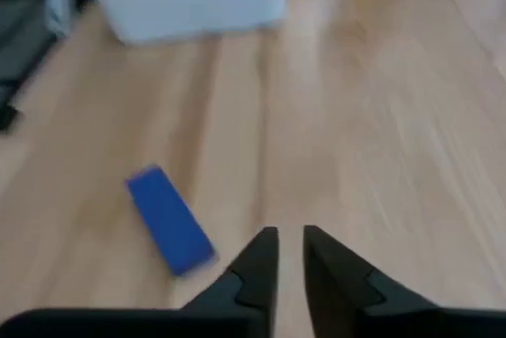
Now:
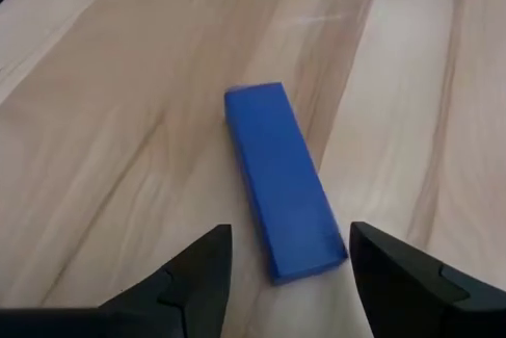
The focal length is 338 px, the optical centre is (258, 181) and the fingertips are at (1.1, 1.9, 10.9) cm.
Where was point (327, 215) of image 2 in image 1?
[201, 235]
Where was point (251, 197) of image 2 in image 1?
[154, 238]
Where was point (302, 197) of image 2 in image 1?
[185, 229]
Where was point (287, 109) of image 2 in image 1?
[167, 181]
